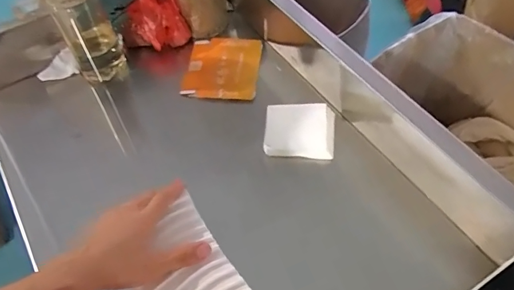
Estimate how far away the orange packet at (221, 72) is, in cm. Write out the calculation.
Endpoints: (182, 77), (258, 77)
Physical span ≈ 13.5 cm
Span in the image = 258 − 182 = 76 px
Focal length ≈ 420 px
Distance from the camera = focal length × physical span ÷ span in the image = 420 × 13.5 ÷ 76 = 74.6 cm
